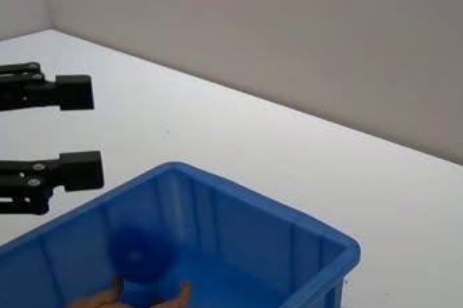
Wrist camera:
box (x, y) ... 283,237
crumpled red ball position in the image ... not visible
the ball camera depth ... 37.0 centimetres
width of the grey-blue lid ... not visible
